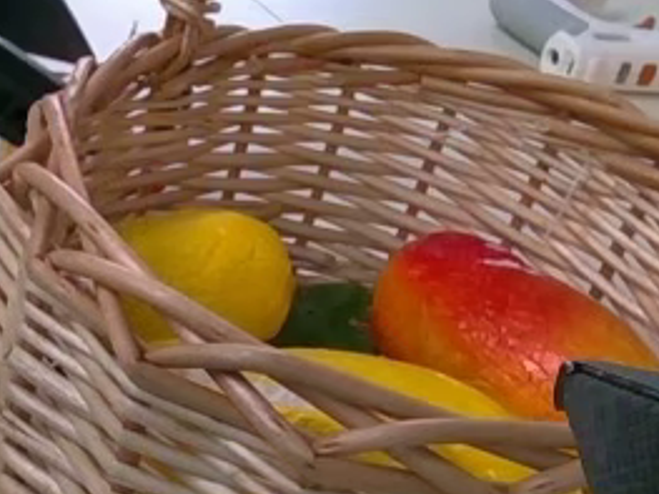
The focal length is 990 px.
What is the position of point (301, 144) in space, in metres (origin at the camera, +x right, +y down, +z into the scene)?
(-0.010, -0.032, 0.318)

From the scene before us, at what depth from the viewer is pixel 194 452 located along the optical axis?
0.167 metres

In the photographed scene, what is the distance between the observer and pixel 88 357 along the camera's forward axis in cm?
17.7

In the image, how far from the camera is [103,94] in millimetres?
254

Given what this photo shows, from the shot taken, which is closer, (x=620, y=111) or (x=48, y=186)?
(x=48, y=186)

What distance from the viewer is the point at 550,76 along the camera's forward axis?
30.3cm

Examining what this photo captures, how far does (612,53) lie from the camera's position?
55.5 cm

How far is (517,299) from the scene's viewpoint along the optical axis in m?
0.290

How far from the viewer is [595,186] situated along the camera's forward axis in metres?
0.309

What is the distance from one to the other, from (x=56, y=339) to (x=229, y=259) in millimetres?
98

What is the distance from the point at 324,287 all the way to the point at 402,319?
51 millimetres

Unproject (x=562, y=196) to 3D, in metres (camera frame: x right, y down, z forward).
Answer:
(0.067, -0.014, 0.315)

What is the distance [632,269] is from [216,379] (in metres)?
0.174

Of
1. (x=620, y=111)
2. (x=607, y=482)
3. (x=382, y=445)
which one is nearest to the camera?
(x=607, y=482)

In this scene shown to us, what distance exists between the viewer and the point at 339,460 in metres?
0.159

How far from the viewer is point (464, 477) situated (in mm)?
161

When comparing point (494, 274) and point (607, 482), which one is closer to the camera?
point (607, 482)

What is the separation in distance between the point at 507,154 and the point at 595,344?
69mm

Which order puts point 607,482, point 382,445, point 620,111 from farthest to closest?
point 620,111
point 382,445
point 607,482

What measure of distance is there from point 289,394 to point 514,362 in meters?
0.120

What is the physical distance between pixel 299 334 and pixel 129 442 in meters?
0.141

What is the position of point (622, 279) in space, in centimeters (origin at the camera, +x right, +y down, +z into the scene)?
(8.2, 1.0, 30.5)
